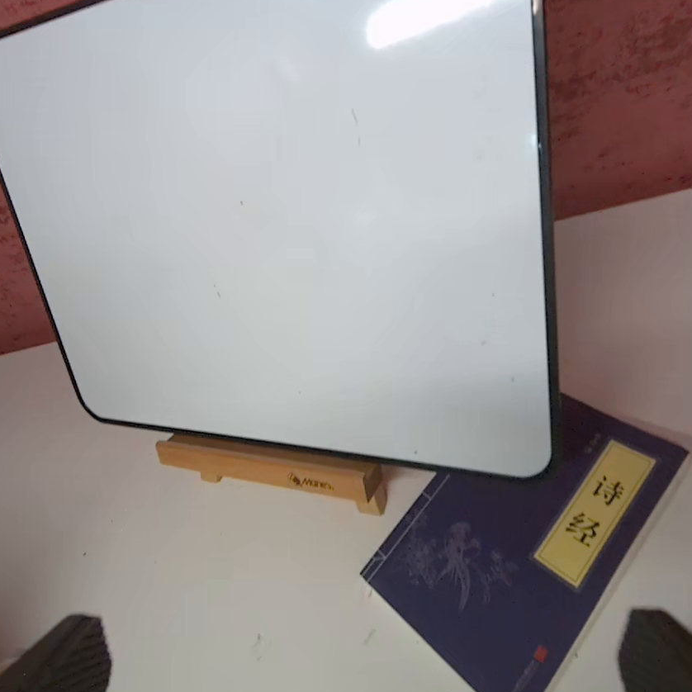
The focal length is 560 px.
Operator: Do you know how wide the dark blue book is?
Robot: roughly 12.6 cm
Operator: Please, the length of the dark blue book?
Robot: My estimate is 18.2 cm.
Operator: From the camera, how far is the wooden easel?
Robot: It's about 37.1 cm away.
